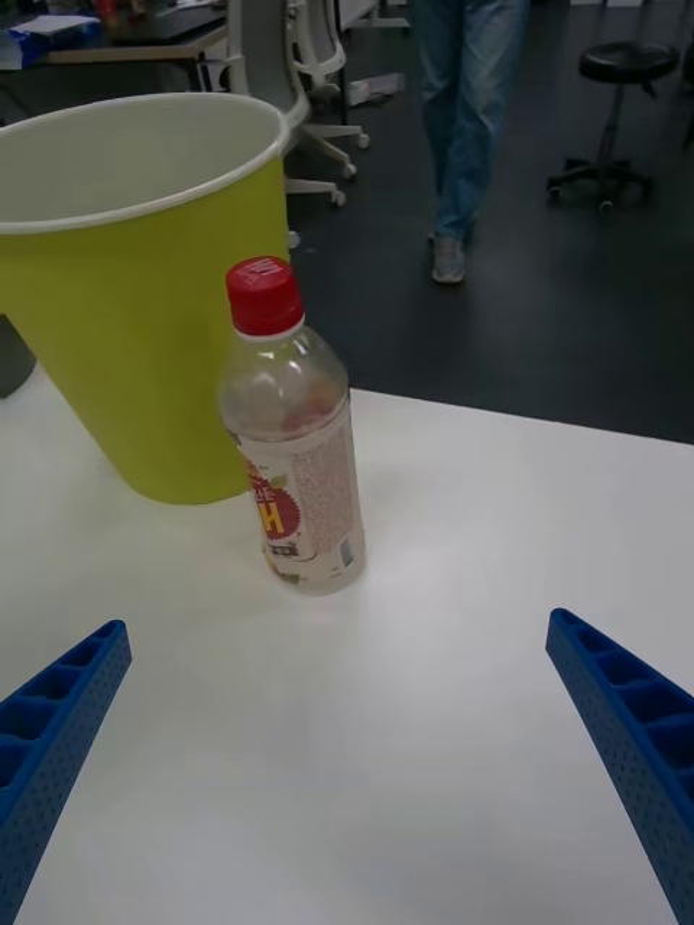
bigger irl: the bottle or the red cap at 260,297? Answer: the bottle
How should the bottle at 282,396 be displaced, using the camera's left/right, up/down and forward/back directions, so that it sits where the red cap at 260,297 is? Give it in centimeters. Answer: 0.6 centimetres left, 3.8 centimetres up, 2.5 centimetres back
